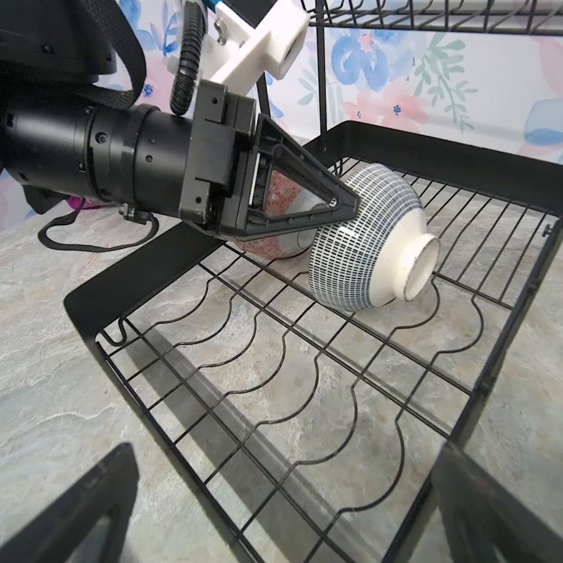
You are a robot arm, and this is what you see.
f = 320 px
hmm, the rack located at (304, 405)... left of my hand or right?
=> right
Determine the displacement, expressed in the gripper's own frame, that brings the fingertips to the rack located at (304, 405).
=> 1.0cm right, then 10.5cm down, then 12.0cm forward
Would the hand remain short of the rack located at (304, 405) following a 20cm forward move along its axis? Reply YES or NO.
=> NO
